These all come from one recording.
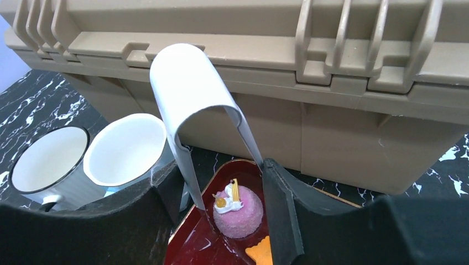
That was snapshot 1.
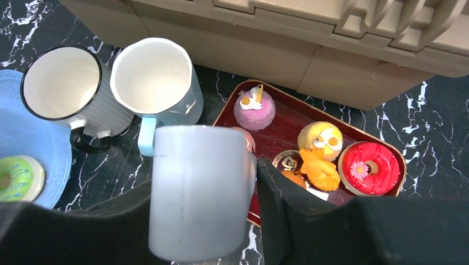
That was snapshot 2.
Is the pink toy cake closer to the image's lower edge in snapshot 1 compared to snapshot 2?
Yes.
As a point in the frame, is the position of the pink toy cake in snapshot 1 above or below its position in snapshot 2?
Below.
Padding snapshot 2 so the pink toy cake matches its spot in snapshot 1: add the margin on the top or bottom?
Top.
